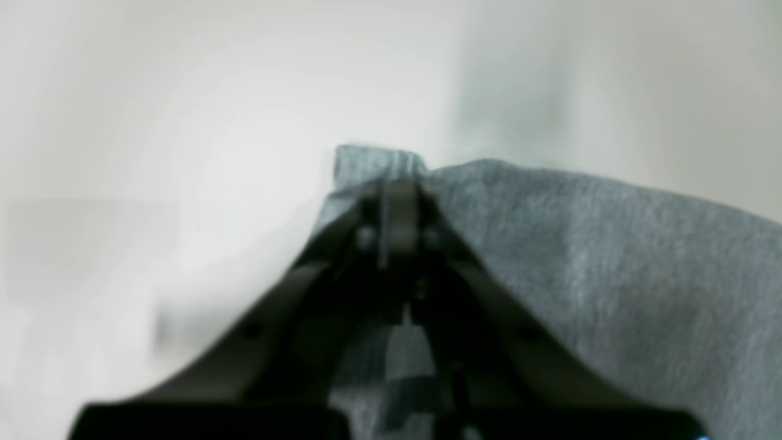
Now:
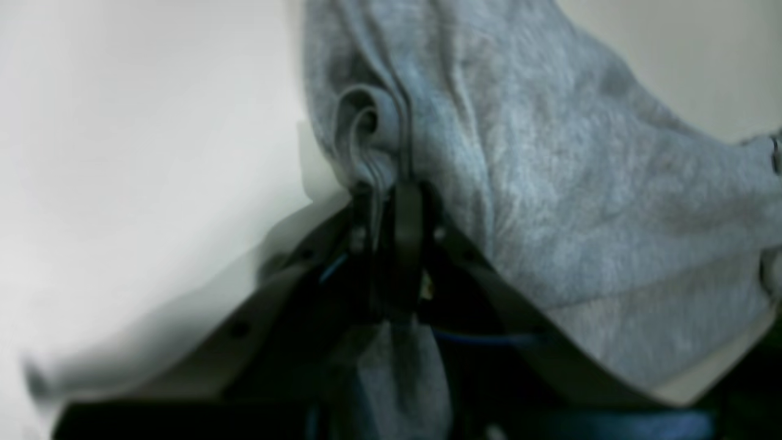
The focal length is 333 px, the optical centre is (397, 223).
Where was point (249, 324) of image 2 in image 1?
on the gripper
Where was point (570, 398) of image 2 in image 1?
on the gripper
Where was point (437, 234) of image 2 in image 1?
on the gripper
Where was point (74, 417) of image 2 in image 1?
on the gripper
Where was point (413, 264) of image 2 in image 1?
moved
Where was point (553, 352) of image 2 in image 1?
on the gripper
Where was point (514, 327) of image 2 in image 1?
on the gripper
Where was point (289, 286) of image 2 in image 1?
on the gripper
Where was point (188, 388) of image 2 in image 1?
on the gripper
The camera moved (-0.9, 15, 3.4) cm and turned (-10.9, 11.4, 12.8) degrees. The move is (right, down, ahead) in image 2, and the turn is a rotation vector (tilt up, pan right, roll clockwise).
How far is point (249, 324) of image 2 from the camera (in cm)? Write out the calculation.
Same point in image 1: it moves with the camera, so can't triangulate
Depth by eye ≈ 6.4 cm
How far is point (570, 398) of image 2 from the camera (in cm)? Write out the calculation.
Same point in image 1: it moves with the camera, so can't triangulate
Depth by eye ≈ 4.9 cm
